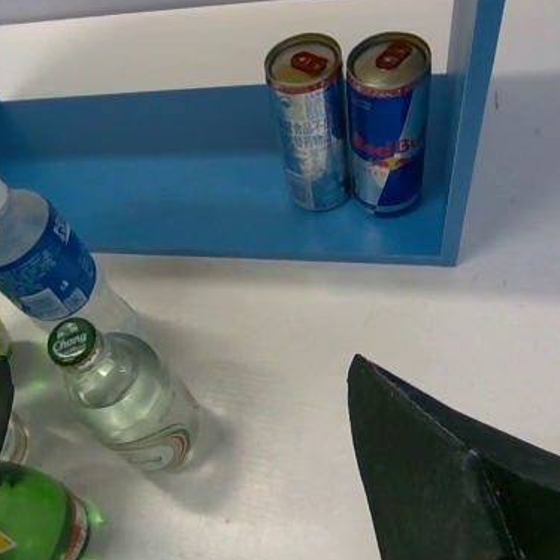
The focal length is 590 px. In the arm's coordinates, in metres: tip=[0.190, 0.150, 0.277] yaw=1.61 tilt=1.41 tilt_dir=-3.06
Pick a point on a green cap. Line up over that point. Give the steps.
Green cap: at (70, 345)
Going straight down, the gripper lands at: (309, 535)
Gap right in the image: about -0.092 m
Gap up in the image: about 0.070 m
Image right, in the arm's axes = (cos(yaw), sin(yaw)) = (cos(1.61), sin(1.61)) = (-0.039, 0.999)
Image up, in the arm's axes = (-sin(yaw), cos(yaw)) = (-0.999, -0.039)
Move = gap right * image right + gap up * image up = -0.092 * (-0.039, 0.999) + 0.070 * (-0.999, -0.039) = (-0.066, -0.095) m
Goal = tip + move = (0.190, 0.150) + (-0.066, -0.095) = (0.124, 0.055) m
Length of the move = sqrt((-0.066)^2 + (-0.095)^2) = 0.116 m
Lined up to begin with (within 0.02 m)? 0.116 >= 0.02, so no
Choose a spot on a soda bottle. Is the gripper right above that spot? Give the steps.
Soda bottle: at (127, 397)
Going straight down, the gripper lands at: (309, 535)
Gap right in the image: about -0.080 m
Gap up in the image: about 0.057 m
Image right, in the arm's axes = (cos(yaw), sin(yaw)) = (cos(1.61), sin(1.61)) = (-0.039, 0.999)
Image up, in the arm's axes = (-sin(yaw), cos(yaw)) = (-0.999, -0.039)
Move = gap right * image right + gap up * image up = -0.080 * (-0.039, 0.999) + 0.057 * (-0.999, -0.039) = (-0.054, -0.082) m
Goal = tip + move = (0.190, 0.150) + (-0.054, -0.082) = (0.136, 0.068) m
Length of the move = sqrt((-0.054)^2 + (-0.082)^2) = 0.098 m
Lined up (within 0.02 m)? 0.098 >= 0.02, so no
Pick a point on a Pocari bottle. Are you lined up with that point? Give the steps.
Pocari bottle: at (24, 245)
Going straight down, the gripper lands at: (309, 535)
Gap right in the image: about -0.135 m
Gap up in the image: about 0.142 m
Image right, in the arm's axes = (cos(yaw), sin(yaw)) = (cos(1.61), sin(1.61)) = (-0.039, 0.999)
Image up, in the arm's axes = (-sin(yaw), cos(yaw)) = (-0.999, -0.039)
Move = gap right * image right + gap up * image up = -0.135 * (-0.039, 0.999) + 0.142 * (-0.999, -0.039) = (-0.137, -0.140) m
Goal = tip + move = (0.190, 0.150) + (-0.137, -0.140) = (0.053, 0.010) m
Length of the move = sqrt((-0.137)^2 + (-0.140)^2) = 0.196 m
Lined up (within 0.02 m)? 0.196 >= 0.02, so no
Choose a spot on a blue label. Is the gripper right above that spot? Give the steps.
Blue label: at (51, 281)
Going straight down, the gripper lands at: (309, 535)
Gap right in the image: about -0.133 m
Gap up in the image: about 0.136 m
Image right, in the arm's axes = (cos(yaw), sin(yaw)) = (cos(1.61), sin(1.61)) = (-0.039, 0.999)
Image up, in the arm's axes = (-sin(yaw), cos(yaw)) = (-0.999, -0.039)
Move = gap right * image right + gap up * image up = -0.133 * (-0.039, 0.999) + 0.136 * (-0.999, -0.039) = (-0.131, -0.138) m
Goal = tip + move = (0.190, 0.150) + (-0.131, -0.138) = (0.059, 0.012) m
Length of the move = sqrt((-0.131)^2 + (-0.138)^2) = 0.190 m
Lined up (within 0.02 m)? 0.190 >= 0.02, so no
